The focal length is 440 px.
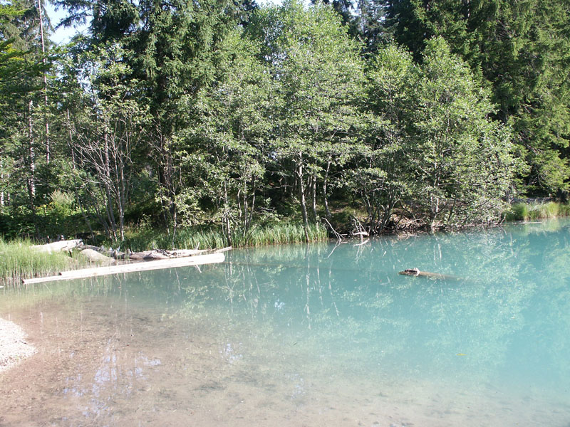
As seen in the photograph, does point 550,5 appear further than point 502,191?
Yes

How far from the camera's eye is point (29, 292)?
861 centimetres

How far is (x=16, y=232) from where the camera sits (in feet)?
51.0

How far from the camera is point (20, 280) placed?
31.0ft

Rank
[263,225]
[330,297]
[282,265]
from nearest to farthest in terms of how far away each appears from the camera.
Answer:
[330,297], [282,265], [263,225]

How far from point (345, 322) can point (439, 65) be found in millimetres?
12015

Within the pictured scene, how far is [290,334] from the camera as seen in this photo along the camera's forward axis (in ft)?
19.2

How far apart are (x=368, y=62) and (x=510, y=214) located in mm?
9501

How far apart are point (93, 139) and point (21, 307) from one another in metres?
7.91

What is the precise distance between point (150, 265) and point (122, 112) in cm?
551

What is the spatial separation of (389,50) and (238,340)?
15.1 meters

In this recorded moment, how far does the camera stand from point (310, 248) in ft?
47.9

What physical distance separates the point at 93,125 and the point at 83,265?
4.79 m

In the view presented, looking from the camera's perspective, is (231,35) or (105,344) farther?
(231,35)

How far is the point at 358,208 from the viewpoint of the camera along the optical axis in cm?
1981

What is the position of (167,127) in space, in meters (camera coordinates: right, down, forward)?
(-4.09, -2.98, 15.14)

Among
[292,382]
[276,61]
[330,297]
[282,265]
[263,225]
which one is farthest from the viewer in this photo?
[276,61]

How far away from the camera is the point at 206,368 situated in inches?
185

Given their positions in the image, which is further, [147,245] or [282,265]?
[147,245]

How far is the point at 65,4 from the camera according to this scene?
15.7 meters

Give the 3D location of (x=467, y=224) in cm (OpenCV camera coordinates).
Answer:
(702, 43, 1684)

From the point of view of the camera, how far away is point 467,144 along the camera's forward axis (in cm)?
1449

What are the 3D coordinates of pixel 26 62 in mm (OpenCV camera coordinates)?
(-8024, -4682, 13570)
